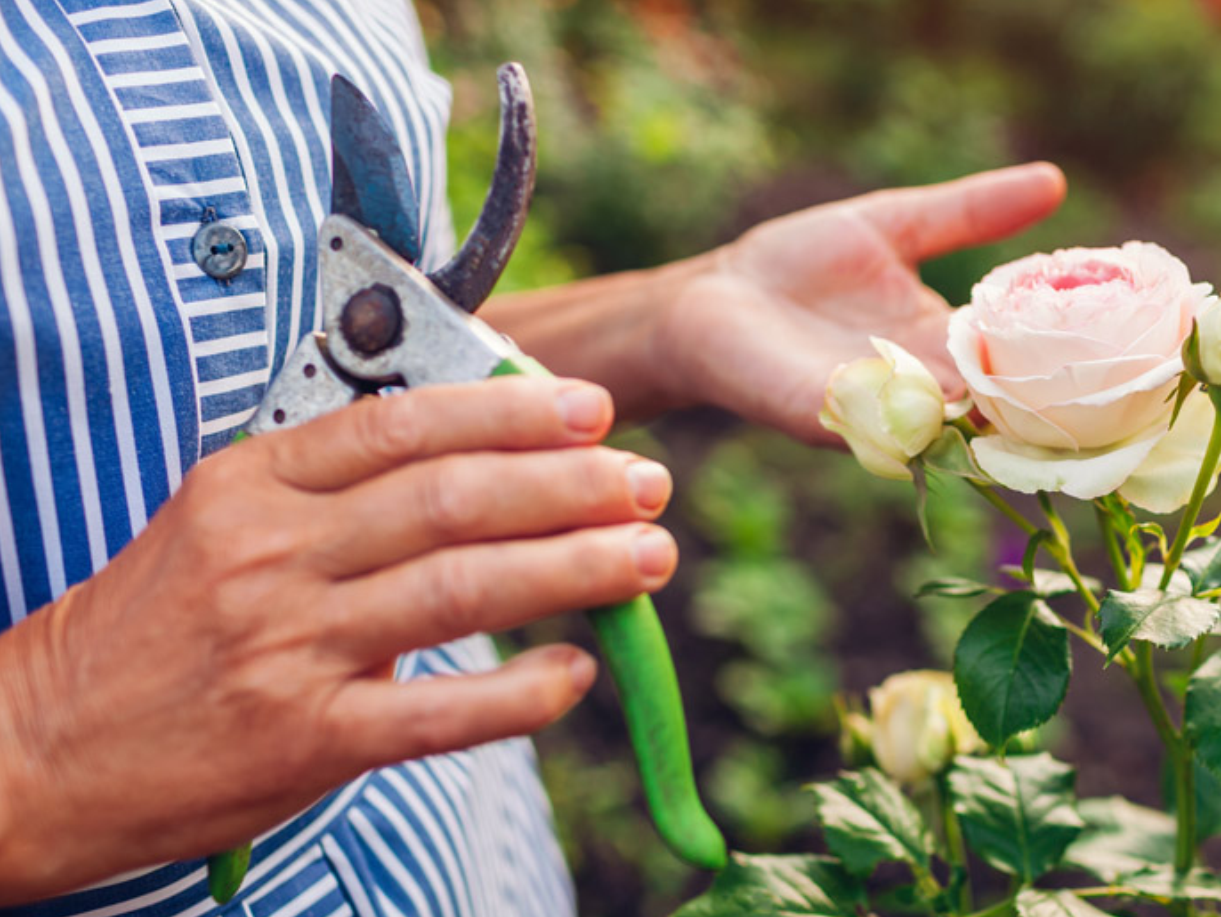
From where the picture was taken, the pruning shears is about 35.2 centimetres away.
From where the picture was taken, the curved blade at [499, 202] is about 36.3 centimetres away.
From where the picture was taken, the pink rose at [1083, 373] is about 36.2 centimetres away.
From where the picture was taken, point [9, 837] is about 33.1 centimetres away.
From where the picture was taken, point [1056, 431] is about 37.2 centimetres away.
